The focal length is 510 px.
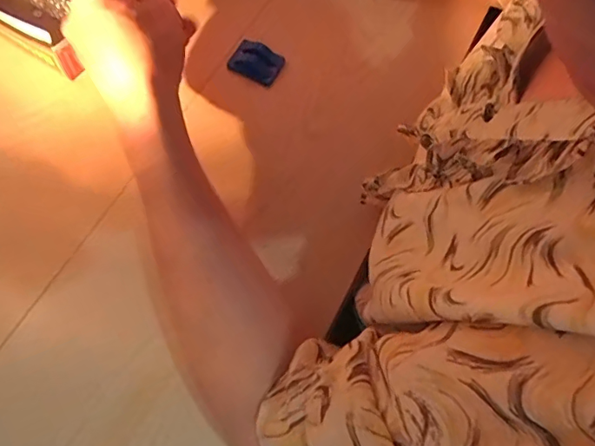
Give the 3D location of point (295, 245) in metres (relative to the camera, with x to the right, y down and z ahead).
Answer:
(-0.001, 0.018, 0.405)

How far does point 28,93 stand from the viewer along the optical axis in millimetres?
433

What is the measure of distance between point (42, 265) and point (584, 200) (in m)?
0.35

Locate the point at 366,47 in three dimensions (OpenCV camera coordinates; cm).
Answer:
(6.7, -17.2, 48.9)

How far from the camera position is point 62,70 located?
0.44 metres

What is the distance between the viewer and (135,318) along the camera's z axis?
0.37 meters

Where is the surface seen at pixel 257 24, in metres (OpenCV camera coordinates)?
(-0.039, -0.192, 0.486)

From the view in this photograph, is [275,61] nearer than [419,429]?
No

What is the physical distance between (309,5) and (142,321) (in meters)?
0.34

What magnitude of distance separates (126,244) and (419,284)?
239 mm

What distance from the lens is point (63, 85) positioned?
1.455ft

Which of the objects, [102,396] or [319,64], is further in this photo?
[319,64]

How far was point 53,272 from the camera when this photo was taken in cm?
37.7

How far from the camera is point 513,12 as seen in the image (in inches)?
11.51

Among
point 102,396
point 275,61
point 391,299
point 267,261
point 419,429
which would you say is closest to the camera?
point 419,429

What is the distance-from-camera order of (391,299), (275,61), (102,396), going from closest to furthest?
1. (391,299)
2. (102,396)
3. (275,61)

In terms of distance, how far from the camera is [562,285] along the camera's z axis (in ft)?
0.53

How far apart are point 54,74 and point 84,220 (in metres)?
0.14

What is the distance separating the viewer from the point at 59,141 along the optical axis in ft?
1.38

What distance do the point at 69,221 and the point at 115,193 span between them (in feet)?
0.13

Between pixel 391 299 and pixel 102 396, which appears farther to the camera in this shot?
pixel 102 396

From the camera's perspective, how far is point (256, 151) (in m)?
0.44

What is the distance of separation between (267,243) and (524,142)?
0.22 meters
